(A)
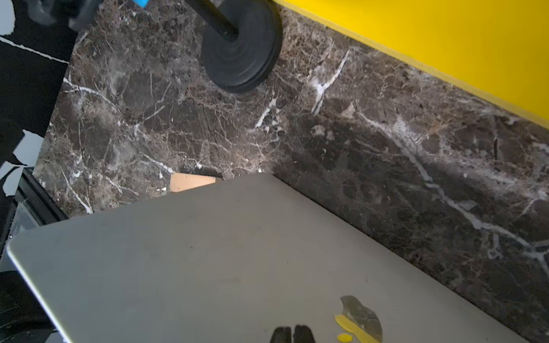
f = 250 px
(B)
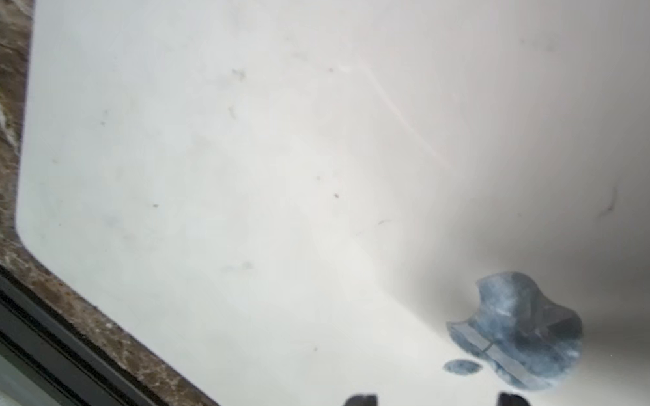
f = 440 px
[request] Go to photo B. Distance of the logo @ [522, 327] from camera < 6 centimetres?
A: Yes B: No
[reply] B
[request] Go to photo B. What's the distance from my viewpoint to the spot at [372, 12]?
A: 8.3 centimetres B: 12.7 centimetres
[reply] A
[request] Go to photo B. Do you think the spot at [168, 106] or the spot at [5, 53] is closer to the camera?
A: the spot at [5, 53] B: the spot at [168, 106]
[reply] B
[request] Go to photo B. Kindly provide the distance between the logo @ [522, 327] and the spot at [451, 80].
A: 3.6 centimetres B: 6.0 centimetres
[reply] B
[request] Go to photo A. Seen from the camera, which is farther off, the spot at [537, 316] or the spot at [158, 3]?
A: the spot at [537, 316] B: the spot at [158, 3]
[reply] B
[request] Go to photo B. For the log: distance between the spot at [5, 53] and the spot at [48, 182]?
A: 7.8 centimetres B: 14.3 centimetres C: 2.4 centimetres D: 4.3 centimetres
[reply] D
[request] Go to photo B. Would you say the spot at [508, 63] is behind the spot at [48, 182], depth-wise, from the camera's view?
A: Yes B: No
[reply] B
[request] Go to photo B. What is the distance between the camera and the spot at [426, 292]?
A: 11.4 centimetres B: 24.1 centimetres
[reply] A
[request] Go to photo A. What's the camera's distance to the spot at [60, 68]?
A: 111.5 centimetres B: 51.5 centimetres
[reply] B
